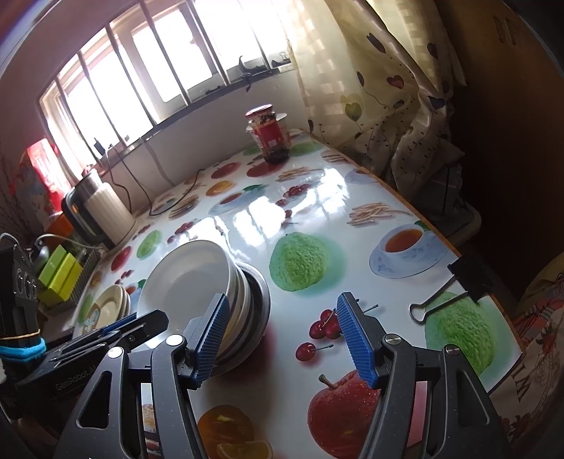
From the camera's viewpoint, is the black binder clip located at 455,286 closer in than the curtain located at 388,106? Answer yes or no.

Yes

From the camera, how far is point 161,206?

Roughly 596 mm

Under 440 mm from the camera, the bowls located at 190,282? Answer yes or no.

Yes

Tell me how far into the scene point 406,208 sits, measured from the camera.

Roughly 252 mm

what is distance between point 161,206 and the curtain located at 388,106

Roughly 716 mm

Could you estimate how much farther point 303,264 is from the camera than point 193,286?

Roughly 66 mm

Out of the plates located at 109,307 and point 292,294, which is closer in?

Point 292,294

